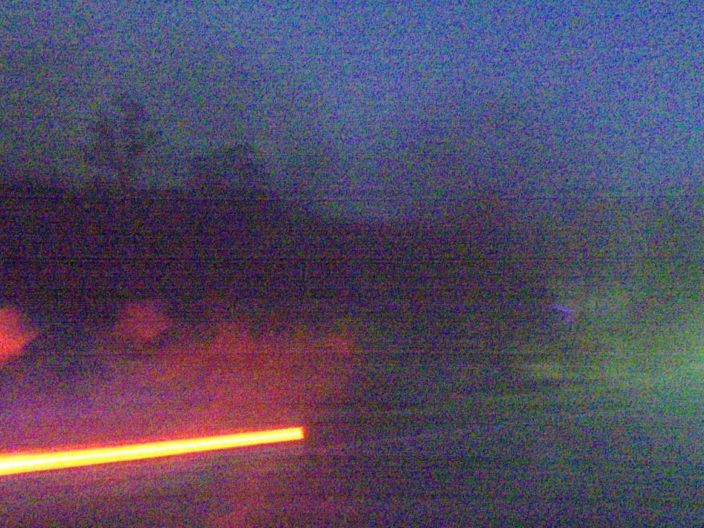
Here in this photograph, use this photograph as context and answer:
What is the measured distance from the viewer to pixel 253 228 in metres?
11.1

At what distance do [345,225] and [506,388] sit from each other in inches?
222

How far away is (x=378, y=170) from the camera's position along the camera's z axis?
15.0 metres

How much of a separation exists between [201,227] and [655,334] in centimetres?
1285

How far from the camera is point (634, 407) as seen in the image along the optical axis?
8.51 m

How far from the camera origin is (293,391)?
11.0 ft

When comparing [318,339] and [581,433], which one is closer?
[581,433]

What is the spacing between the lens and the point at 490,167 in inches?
588

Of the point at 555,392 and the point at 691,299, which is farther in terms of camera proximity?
the point at 691,299

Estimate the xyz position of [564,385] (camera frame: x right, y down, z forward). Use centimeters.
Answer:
(366, 202, 1045)

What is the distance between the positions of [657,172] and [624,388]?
1171cm

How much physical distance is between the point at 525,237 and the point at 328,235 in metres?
5.70

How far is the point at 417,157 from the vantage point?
14.4 meters

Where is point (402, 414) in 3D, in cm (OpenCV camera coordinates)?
(62, 179, 732)

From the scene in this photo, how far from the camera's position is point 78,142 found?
10.1m

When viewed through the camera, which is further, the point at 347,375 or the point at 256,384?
the point at 347,375

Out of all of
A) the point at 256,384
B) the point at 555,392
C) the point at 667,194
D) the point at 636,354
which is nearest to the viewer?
the point at 256,384

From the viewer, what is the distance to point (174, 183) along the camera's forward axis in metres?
12.2

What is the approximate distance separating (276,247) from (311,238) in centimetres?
89

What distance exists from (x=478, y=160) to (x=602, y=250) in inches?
175

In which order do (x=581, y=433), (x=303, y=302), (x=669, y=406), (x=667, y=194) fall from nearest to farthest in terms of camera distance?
(x=581, y=433)
(x=669, y=406)
(x=303, y=302)
(x=667, y=194)

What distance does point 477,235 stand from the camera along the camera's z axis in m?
15.7

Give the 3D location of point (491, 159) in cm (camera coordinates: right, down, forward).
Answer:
(345, -247, 1525)
